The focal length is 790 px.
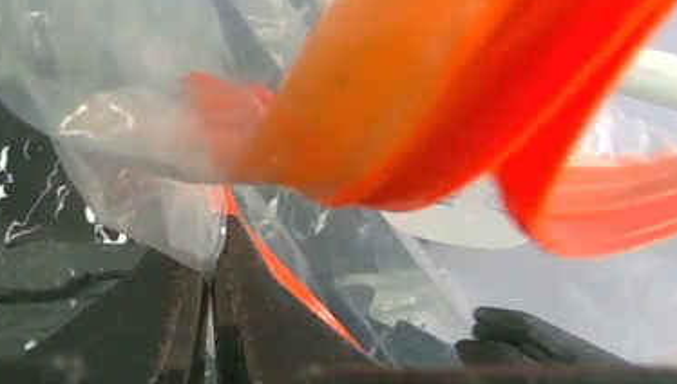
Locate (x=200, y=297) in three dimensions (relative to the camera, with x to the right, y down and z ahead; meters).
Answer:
(-0.018, 0.013, 0.099)

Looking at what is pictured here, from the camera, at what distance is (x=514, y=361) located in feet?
0.559

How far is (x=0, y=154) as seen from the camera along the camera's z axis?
0.322m

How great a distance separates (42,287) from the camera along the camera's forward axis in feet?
1.253

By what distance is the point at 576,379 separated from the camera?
0.116 ft

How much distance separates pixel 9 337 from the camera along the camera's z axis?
37.2 centimetres

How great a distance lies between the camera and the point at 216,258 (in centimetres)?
11.3

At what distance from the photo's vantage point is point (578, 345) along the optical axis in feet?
0.564

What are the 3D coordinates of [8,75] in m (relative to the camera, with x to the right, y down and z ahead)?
(-0.139, -0.049, 0.310)

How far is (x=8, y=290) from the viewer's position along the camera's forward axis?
363mm

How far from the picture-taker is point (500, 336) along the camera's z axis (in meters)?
0.176

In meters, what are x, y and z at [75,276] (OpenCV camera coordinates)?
(-0.138, 0.044, 0.399)
